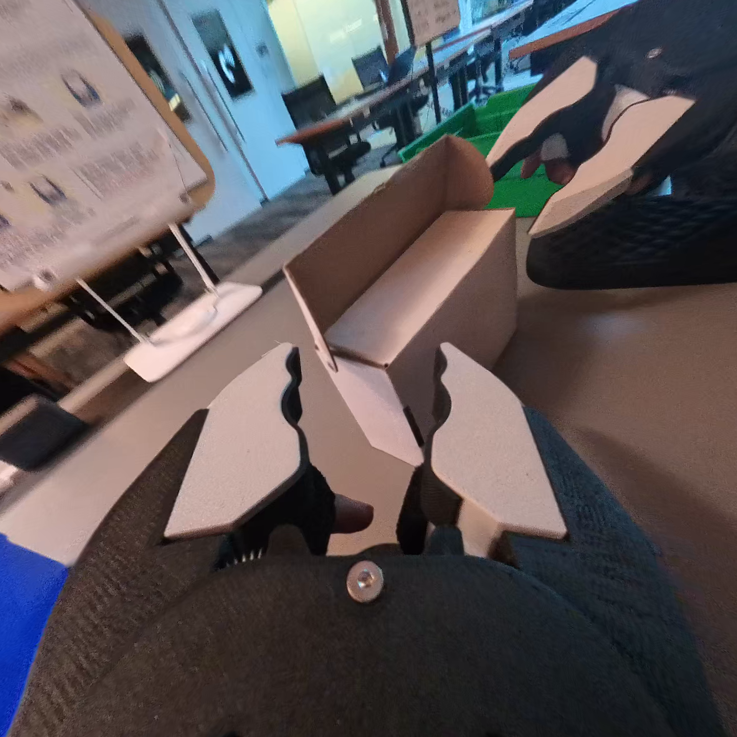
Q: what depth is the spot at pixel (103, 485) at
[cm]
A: 32.0 cm
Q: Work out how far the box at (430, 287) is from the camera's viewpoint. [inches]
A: 6.8 in
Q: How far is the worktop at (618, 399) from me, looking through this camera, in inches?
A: 7.9 in
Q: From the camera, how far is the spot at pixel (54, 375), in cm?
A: 202.7 cm
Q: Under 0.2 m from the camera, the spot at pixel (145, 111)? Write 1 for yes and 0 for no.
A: 0
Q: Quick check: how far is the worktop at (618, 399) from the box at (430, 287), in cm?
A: 14.5 cm
